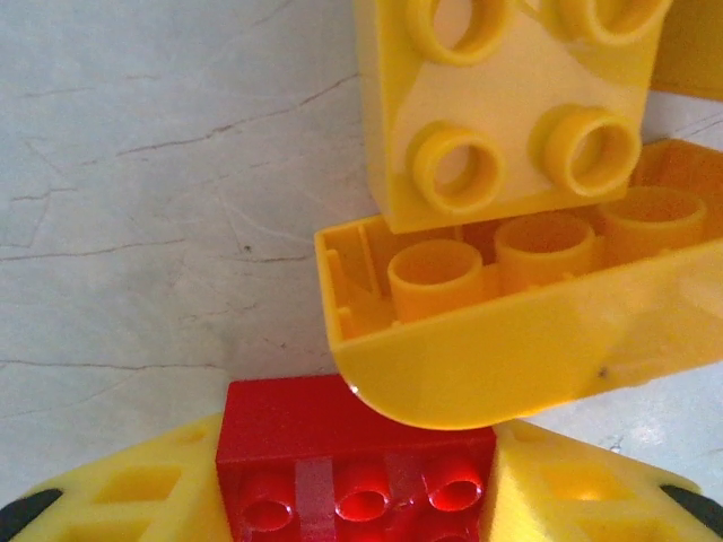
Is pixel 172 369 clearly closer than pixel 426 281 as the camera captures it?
No

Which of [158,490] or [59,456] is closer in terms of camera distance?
[158,490]

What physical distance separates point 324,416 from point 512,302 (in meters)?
0.044

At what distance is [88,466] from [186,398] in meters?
0.022

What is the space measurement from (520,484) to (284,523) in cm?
4.0

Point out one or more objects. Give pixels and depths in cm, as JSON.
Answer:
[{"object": "red brick", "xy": [340, 429], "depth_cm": 7.6}, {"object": "curved yellow brick", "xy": [531, 340], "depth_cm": 5.1}, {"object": "square yellow brick", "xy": [508, 102], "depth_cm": 4.8}]

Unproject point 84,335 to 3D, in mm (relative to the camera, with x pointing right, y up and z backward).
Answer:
(-48, -11, -78)

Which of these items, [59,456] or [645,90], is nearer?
[645,90]

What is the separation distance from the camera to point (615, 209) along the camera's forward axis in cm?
6.2

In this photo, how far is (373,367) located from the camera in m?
0.050

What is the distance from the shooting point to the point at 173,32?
5.8cm

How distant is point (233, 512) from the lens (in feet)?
0.253

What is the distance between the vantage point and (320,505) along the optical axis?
7.7 cm

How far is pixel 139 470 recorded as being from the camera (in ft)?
0.228

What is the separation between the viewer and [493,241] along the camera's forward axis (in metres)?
0.067

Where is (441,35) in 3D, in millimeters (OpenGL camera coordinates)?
(9, 24, -45)

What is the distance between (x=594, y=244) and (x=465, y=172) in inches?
0.83

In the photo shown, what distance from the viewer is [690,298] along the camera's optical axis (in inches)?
2.00
